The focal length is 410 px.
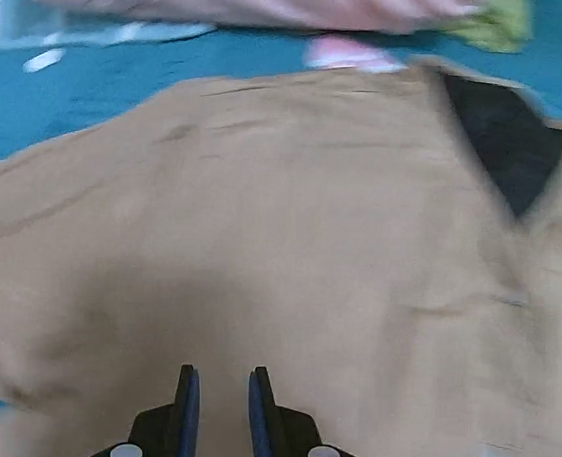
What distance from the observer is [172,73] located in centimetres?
30.6

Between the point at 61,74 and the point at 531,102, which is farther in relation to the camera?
the point at 61,74

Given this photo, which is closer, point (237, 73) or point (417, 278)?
point (417, 278)

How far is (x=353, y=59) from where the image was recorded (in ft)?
0.996

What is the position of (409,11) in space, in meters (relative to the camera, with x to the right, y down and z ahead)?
(0.100, -0.162, 0.264)

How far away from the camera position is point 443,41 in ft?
1.057

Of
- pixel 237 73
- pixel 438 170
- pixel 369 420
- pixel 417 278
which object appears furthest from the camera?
pixel 237 73

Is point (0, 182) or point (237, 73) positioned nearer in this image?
point (0, 182)

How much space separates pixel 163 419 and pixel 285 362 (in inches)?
3.06

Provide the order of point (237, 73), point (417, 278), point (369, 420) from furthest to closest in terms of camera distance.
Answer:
1. point (237, 73)
2. point (417, 278)
3. point (369, 420)

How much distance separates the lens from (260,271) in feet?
0.591

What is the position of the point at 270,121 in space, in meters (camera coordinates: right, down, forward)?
(-0.005, -0.063, 0.236)

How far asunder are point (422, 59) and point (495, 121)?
0.225 ft

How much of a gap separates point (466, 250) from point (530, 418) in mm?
88

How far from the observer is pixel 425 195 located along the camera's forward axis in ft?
0.690

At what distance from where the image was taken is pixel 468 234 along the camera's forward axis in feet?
0.648

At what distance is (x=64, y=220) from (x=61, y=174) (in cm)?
4.1

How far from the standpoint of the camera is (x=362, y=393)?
0.150m

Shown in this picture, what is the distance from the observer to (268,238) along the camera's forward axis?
0.191 m

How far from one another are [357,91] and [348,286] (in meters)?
0.141

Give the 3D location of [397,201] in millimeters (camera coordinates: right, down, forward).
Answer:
(61, -15, 208)

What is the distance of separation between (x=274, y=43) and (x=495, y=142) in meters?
0.191

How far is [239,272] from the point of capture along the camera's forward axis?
0.586 feet
